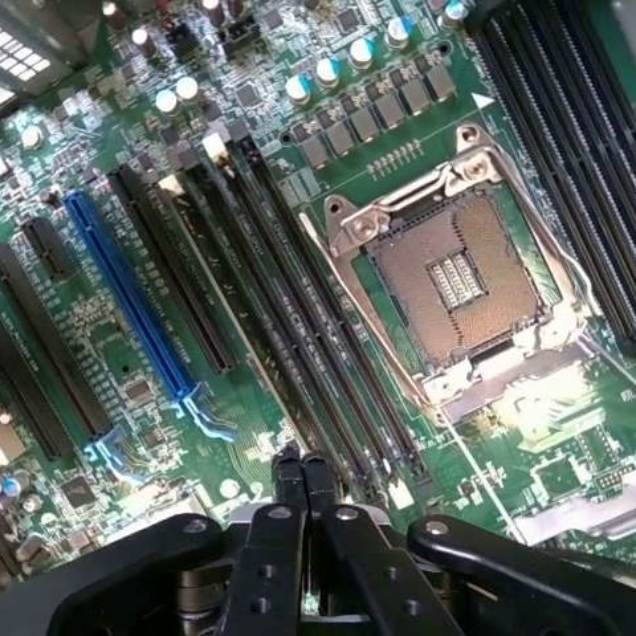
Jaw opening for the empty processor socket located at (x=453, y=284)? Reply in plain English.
The estimated width of the empty processor socket located at (x=453, y=284) is 4.8 centimetres.
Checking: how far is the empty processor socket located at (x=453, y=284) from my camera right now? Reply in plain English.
As far as I can tell, the empty processor socket located at (x=453, y=284) is 20.2 centimetres from the camera.
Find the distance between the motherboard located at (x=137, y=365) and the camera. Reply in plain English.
As far as I can tell, the motherboard located at (x=137, y=365) is 21.8 centimetres from the camera.
